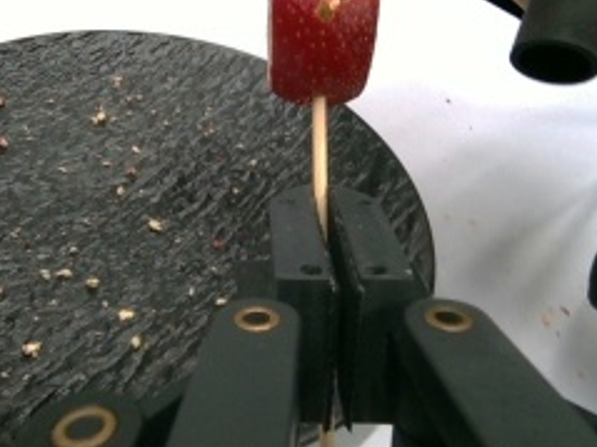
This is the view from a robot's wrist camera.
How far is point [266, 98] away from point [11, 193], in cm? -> 12.3cm.
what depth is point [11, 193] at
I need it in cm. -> 18.6cm.
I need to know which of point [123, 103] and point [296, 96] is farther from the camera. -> Point [123, 103].
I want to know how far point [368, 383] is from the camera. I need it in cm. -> 8.0cm.
